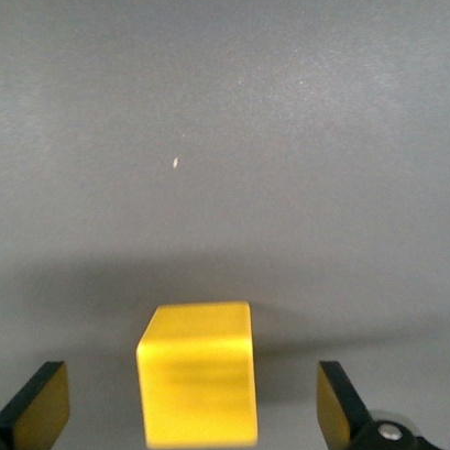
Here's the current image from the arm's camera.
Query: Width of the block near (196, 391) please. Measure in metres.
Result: That'd be about 0.049 m.
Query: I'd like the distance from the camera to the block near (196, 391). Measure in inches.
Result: About 7.1 in from the camera.
